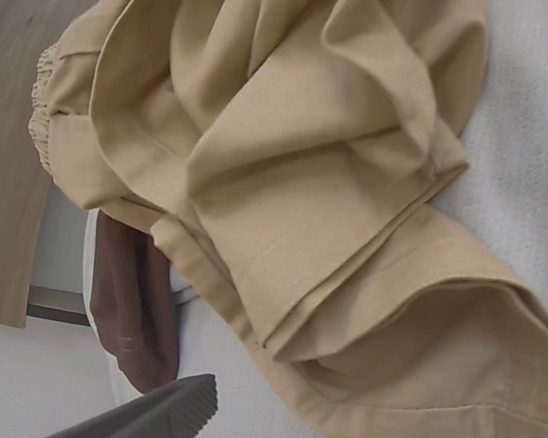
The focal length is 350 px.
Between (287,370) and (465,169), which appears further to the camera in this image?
(287,370)

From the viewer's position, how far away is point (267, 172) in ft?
0.370

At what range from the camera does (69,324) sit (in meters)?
0.709

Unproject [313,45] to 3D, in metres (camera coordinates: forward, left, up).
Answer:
(0.098, -0.010, 0.051)

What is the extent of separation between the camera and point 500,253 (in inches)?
3.36

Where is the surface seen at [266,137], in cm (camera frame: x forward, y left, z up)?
(10.3, 0.3, 2.4)

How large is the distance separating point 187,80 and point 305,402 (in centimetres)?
11.8

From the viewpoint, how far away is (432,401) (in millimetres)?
85

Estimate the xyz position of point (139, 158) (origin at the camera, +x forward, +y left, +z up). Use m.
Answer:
(0.135, 0.052, 0.022)

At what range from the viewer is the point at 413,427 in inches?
3.46

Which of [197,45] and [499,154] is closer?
[499,154]

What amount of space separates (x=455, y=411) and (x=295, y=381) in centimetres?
5.7

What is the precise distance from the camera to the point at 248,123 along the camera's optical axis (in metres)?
0.104

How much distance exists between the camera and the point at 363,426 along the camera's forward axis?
3.92 inches

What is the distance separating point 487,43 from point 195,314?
0.210 metres

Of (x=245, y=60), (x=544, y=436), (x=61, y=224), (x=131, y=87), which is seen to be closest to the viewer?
(x=544, y=436)

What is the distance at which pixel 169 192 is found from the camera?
12.7cm

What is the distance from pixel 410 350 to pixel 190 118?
10.6 centimetres

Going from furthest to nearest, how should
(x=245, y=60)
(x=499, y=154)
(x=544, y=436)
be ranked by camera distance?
(x=245, y=60) → (x=499, y=154) → (x=544, y=436)

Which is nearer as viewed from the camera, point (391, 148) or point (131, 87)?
point (391, 148)

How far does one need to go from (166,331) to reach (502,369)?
0.193 metres

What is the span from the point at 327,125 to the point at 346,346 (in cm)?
6.4

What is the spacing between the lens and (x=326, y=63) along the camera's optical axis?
0.313ft
